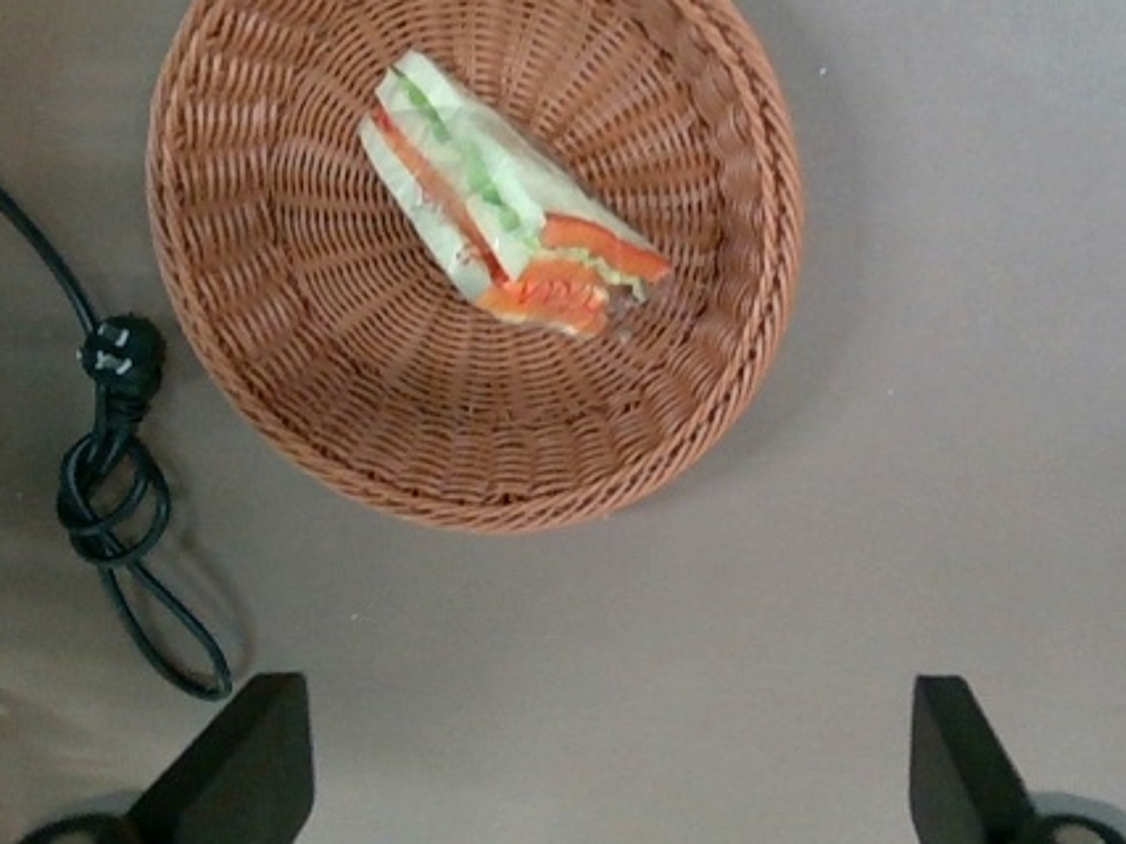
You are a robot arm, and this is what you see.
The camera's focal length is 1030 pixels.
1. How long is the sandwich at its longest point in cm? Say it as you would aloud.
Thirteen centimetres.
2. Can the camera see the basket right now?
Yep.
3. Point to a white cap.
No white cap visible.
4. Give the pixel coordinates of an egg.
No egg visible.
